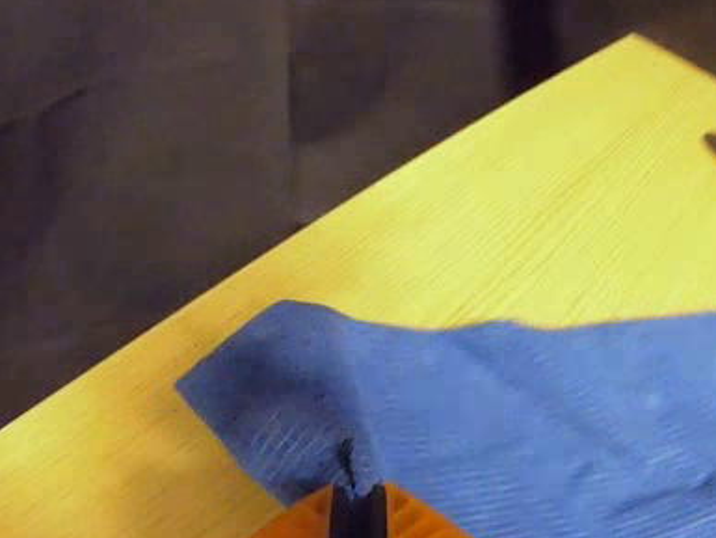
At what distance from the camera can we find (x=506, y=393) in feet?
0.689

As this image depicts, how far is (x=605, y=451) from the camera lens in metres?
0.198

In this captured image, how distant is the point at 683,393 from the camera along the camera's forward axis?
21.7 cm

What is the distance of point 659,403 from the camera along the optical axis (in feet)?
0.701

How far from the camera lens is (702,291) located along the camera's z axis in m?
0.259

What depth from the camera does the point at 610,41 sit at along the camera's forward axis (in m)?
0.469
